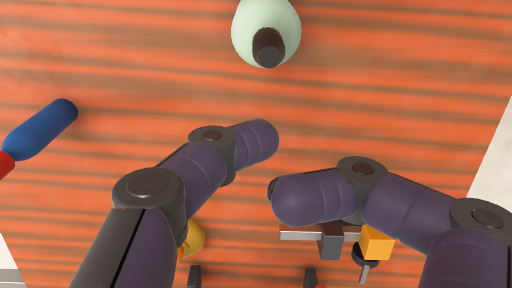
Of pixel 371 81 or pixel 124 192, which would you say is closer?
pixel 124 192

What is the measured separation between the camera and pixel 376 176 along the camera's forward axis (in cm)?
10.0

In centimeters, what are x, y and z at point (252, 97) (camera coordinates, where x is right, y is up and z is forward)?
(-0.5, 6.3, 44.4)

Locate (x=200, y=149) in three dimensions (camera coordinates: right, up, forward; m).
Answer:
(-0.018, -0.002, 0.108)

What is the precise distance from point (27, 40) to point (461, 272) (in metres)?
0.495

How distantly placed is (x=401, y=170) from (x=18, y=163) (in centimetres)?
58.5

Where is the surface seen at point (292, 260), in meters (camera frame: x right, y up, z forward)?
(0.067, -0.215, 0.603)

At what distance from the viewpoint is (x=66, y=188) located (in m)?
0.520

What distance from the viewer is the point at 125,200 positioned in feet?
0.275

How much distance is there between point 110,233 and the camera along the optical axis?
74 millimetres

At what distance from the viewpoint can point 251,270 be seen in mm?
616

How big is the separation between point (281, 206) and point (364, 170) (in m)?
0.029

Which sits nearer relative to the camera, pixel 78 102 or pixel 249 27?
pixel 249 27

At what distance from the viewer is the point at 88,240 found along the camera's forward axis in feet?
1.893

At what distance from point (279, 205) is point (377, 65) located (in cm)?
37.9

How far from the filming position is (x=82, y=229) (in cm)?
56.4

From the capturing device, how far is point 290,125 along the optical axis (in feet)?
1.527

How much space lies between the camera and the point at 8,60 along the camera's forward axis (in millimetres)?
419

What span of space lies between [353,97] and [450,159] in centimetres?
19.0

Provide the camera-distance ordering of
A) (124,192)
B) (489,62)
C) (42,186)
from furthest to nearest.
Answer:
(42,186) → (489,62) → (124,192)

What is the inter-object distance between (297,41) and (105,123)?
302 mm

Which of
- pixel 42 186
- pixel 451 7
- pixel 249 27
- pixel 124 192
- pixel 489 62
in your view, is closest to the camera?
pixel 124 192
